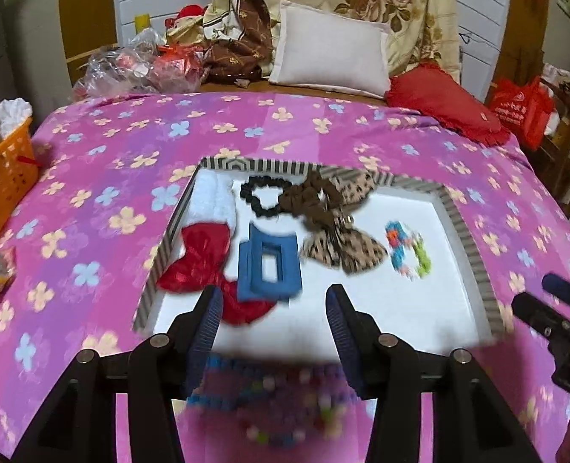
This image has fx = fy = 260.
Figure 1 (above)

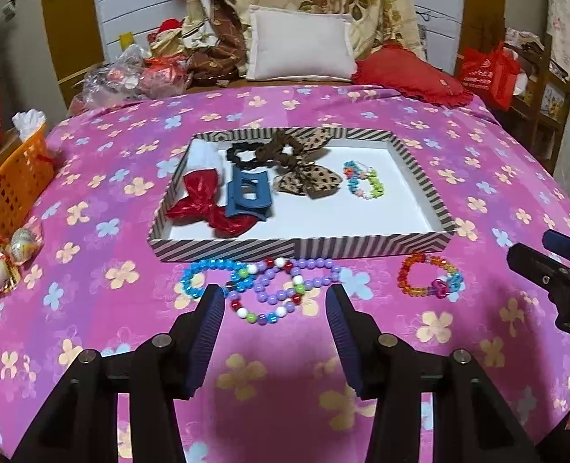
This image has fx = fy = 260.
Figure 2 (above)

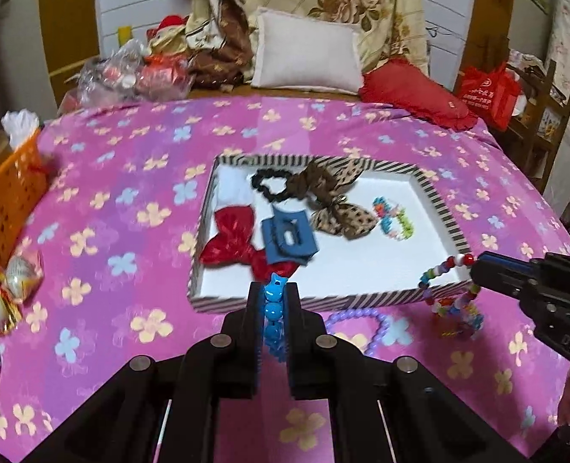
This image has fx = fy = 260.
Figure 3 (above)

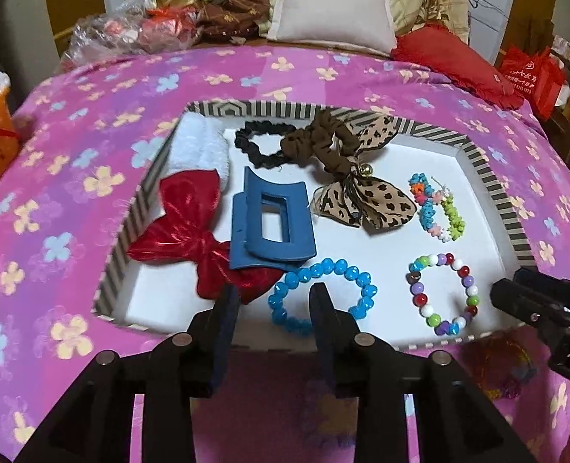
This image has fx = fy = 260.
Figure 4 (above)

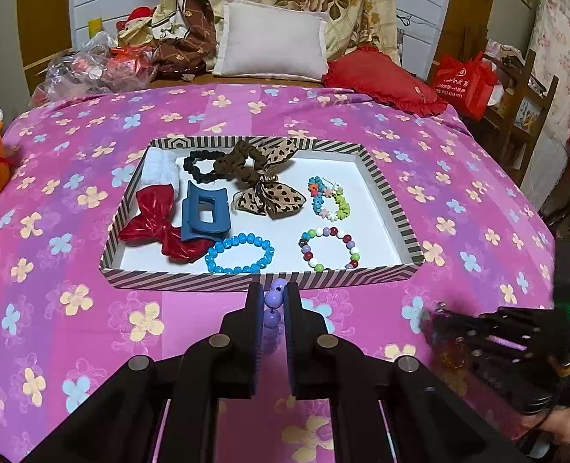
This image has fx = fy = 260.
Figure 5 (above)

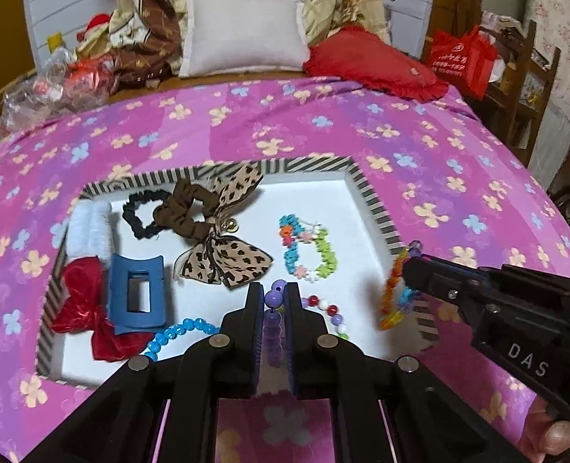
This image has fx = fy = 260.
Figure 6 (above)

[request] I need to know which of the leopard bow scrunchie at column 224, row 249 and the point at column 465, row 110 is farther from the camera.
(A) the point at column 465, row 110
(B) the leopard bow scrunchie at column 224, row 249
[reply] A
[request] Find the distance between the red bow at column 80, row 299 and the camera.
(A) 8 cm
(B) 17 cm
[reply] B
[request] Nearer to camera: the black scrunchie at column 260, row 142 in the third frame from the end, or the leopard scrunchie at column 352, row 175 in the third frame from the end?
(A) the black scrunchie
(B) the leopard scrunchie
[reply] B
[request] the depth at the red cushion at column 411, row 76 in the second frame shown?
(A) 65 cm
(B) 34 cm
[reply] A
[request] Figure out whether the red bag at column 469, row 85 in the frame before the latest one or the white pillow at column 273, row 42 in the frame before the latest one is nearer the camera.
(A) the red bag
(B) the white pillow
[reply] B
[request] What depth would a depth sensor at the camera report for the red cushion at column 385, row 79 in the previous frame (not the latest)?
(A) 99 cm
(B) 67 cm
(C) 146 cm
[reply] B
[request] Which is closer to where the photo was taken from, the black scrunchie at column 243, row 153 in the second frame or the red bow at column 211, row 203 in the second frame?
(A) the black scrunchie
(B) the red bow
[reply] B
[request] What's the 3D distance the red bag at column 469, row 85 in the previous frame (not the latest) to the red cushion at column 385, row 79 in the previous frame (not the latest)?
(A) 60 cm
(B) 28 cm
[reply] A
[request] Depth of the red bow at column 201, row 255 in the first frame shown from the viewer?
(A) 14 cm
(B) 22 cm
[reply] B
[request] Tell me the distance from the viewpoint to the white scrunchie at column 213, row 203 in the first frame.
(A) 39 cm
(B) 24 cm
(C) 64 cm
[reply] B
